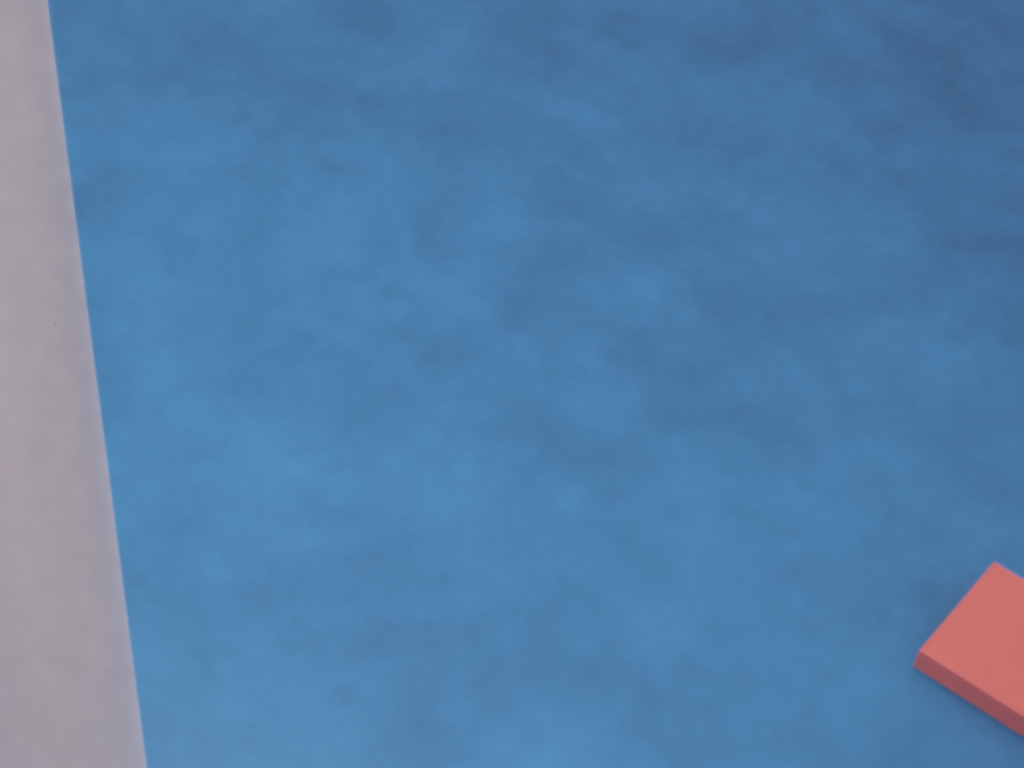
From the lens, the spot at pixel (122, 480) is about 940 millimeters away.
The spot at pixel (122, 480) and the spot at pixel (403, 356) are 160 millimeters apart.
The 3D distance between the spot at pixel (20, 242) and the spot at pixel (102, 441) comes to 78 millimeters.
The straight-line distance between the spot at pixel (127, 590) and the spot at pixel (56, 445) is 472 millimeters.
